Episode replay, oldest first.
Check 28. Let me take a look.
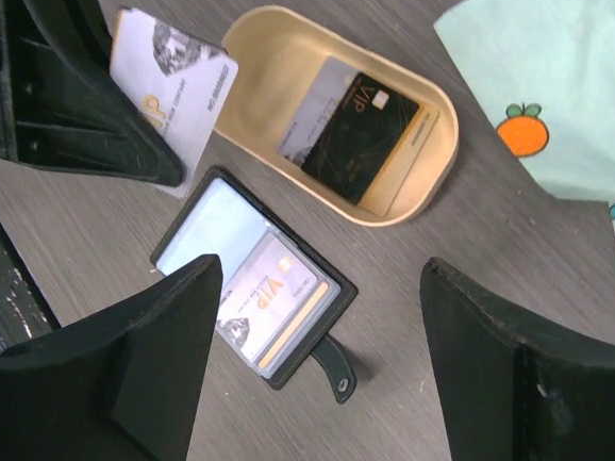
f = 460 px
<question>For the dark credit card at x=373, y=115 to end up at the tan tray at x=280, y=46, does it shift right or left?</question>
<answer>left</answer>
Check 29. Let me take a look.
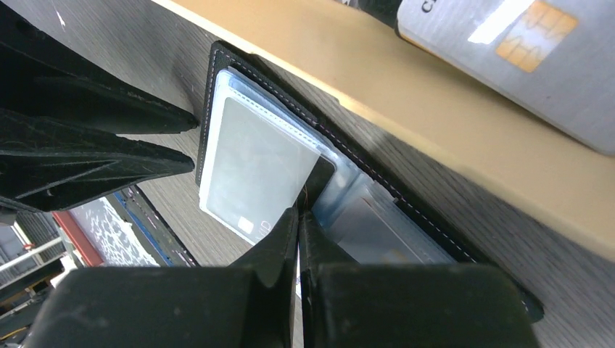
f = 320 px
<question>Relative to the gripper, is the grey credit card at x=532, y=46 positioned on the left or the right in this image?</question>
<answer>right</answer>
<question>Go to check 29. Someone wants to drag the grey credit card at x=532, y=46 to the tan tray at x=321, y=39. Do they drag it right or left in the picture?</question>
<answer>left</answer>
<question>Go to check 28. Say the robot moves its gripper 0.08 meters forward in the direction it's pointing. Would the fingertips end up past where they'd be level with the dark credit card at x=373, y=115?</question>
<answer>nope</answer>
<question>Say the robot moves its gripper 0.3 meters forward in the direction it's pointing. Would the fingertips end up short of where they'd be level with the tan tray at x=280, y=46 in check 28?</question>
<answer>nope</answer>
